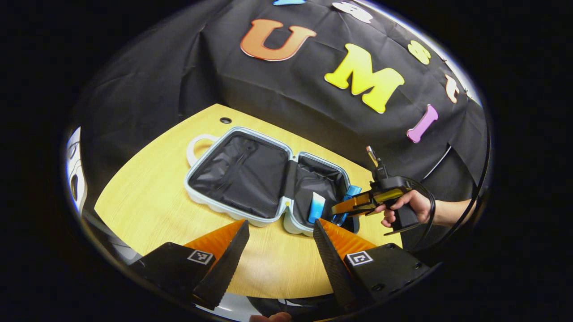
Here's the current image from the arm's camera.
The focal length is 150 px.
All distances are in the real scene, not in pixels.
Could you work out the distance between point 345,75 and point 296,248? Roughly 73.3 cm.
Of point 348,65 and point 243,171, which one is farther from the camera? Point 348,65.
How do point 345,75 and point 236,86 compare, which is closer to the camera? Point 345,75.
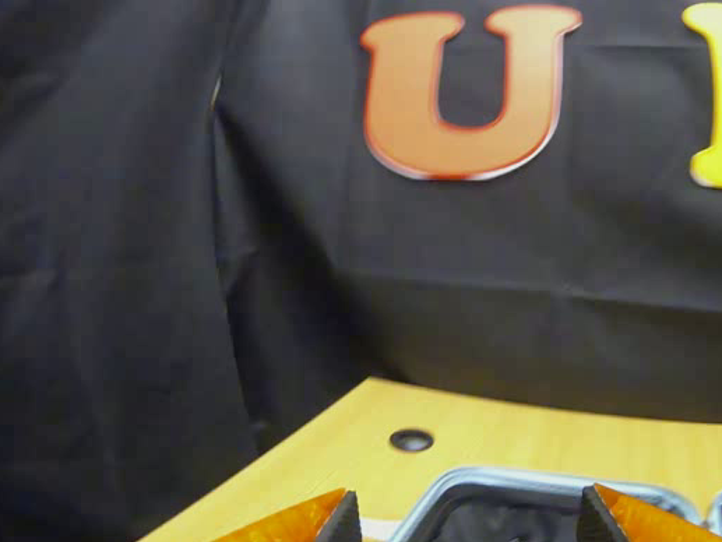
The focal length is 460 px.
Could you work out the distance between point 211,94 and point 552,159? Roughly 56.0 cm.
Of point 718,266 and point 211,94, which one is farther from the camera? Point 211,94.
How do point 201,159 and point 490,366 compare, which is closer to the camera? Point 490,366.
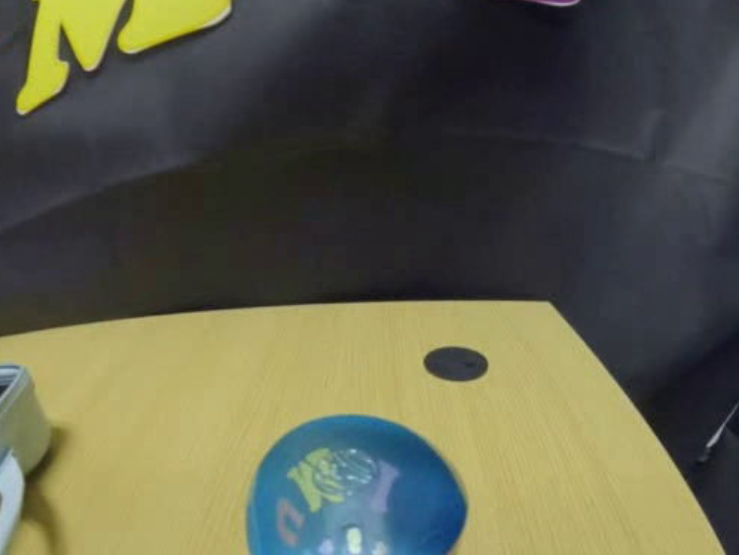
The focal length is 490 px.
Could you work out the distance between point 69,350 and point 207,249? Roughly 23.5 cm.
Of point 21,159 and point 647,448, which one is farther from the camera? Point 21,159.
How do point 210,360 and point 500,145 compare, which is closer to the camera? Point 210,360.
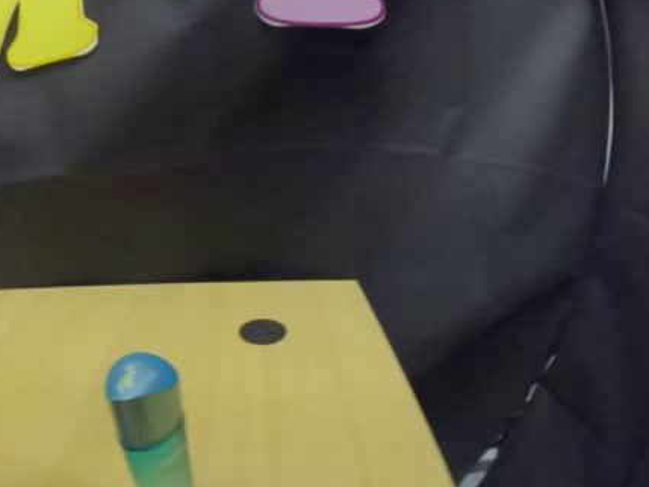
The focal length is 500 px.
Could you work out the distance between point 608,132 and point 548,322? Roughly 42.2 cm.
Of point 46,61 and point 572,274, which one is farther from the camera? Point 572,274.
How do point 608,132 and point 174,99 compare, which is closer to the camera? Point 174,99.
